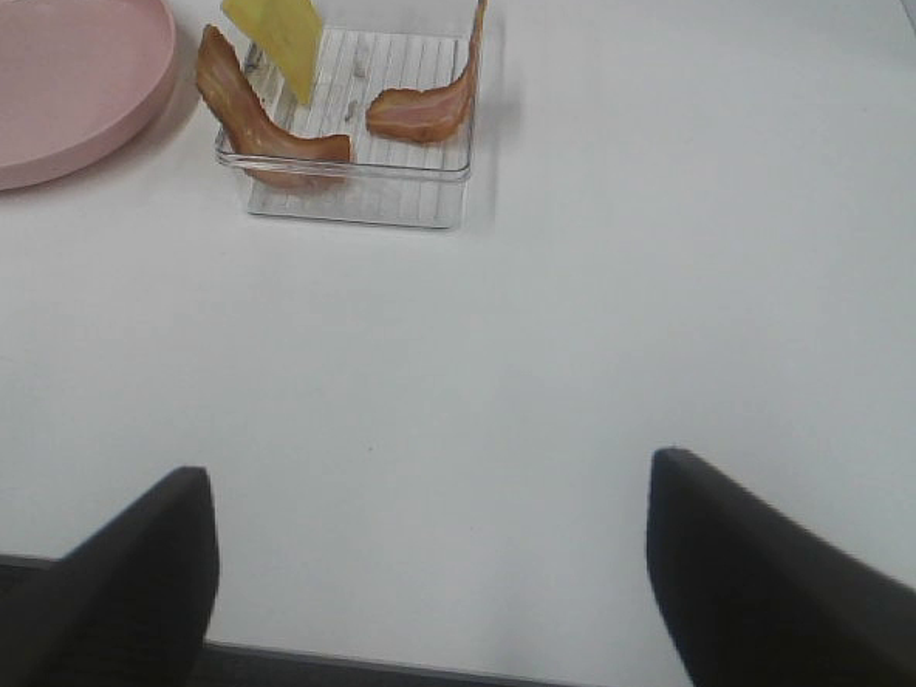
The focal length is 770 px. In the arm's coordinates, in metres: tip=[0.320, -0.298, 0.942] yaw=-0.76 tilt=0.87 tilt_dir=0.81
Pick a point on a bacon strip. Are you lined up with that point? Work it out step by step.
Bacon strip: pixel (412, 115)
Where the gripper would land if lowered vertically: (403, 649)
Offset right in the image: about 0.004 m
Offset up in the image: about 0.292 m
Image right, in the arm's axes = (cos(yaw), sin(yaw)) = (cos(-0.76), sin(-0.76)) = (0.725, -0.689)
Image up, in the arm's axes = (-sin(yaw), cos(yaw)) = (0.689, 0.725)
Move = offset right * image right + offset up * image up = 0.004 * (0.725, -0.689) + 0.292 * (0.689, 0.725) = (0.204, 0.209) m
New position = tip + move = (0.320, -0.298) + (0.204, 0.209) = (0.524, -0.089) m
Distance to move = sqrt(0.204^2 + 0.209^2) = 0.292 m
Lined up (within 0.02 m)? 0.292 >= 0.02, so no
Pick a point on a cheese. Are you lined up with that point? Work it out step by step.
Cheese: pixel (268, 5)
Where the gripper would land if lowered vertically: (403, 649)
Offset right in the image: about -0.081 m
Offset up in the image: about 0.342 m
Image right, in the arm's axes = (cos(yaw), sin(yaw)) = (cos(-0.76), sin(-0.76)) = (0.725, -0.689)
Image up, in the arm's axes = (-sin(yaw), cos(yaw)) = (0.689, 0.725)
Move = offset right * image right + offset up * image up = -0.081 * (0.725, -0.689) + 0.342 * (0.689, 0.725) = (0.177, 0.304) m
New position = tip + move = (0.320, -0.298) + (0.177, 0.304) = (0.497, 0.006) m
Distance to move = sqrt(0.177^2 + 0.304^2) = 0.352 m
Lined up (within 0.02 m)? 0.352 >= 0.02, so no
